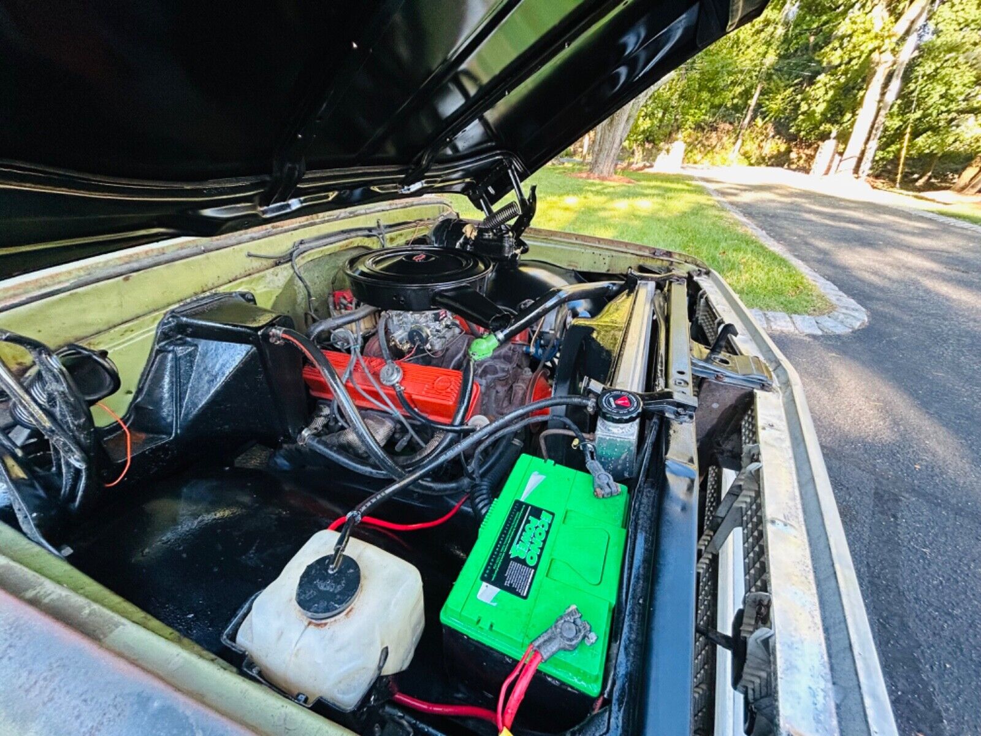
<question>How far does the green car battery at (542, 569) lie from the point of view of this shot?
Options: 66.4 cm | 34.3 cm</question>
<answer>66.4 cm</answer>
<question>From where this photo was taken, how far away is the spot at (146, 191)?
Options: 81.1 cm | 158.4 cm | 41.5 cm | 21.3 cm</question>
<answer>81.1 cm</answer>
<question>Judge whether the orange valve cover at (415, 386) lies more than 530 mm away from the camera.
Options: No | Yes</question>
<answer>Yes</answer>
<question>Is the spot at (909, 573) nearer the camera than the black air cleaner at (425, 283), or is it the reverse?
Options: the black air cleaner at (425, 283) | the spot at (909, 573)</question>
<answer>the black air cleaner at (425, 283)</answer>
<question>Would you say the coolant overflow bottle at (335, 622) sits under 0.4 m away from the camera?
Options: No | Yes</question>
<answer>No</answer>
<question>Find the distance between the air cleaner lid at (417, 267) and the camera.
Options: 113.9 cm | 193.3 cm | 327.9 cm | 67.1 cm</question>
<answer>113.9 cm</answer>
